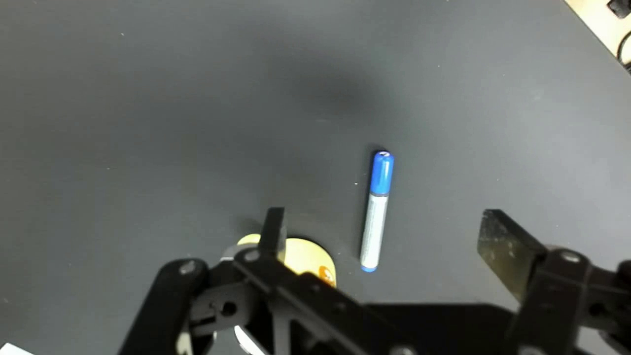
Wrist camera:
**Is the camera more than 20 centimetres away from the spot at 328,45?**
yes

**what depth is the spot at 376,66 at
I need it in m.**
0.299 metres

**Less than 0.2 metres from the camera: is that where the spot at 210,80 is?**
no

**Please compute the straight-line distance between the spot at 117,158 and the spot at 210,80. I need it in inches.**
5.0 inches

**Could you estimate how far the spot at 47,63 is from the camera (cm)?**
31.3 centimetres

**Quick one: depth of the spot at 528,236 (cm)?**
13.0 centimetres

